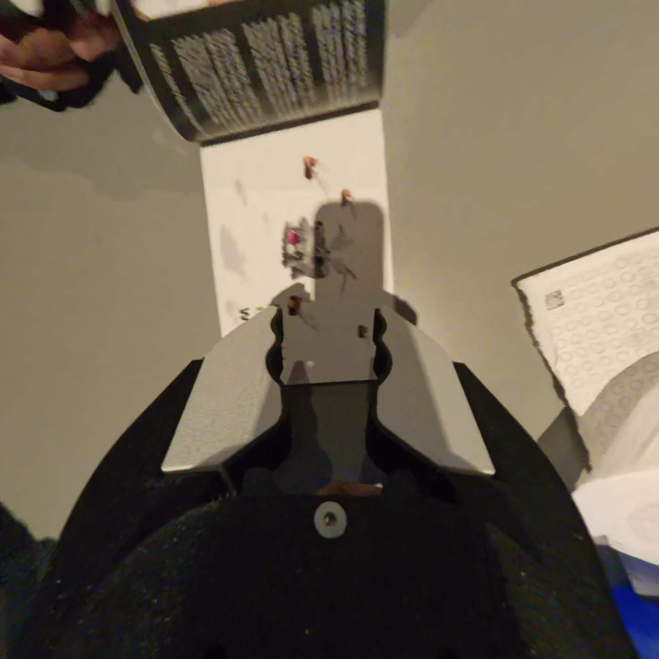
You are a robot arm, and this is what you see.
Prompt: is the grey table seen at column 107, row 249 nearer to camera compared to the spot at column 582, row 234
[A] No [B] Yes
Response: A

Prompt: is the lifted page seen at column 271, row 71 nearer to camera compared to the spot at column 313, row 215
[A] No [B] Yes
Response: B

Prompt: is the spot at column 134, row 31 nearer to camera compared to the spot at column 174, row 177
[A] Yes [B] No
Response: A

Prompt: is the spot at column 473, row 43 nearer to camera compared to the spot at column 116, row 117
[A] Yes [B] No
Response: A

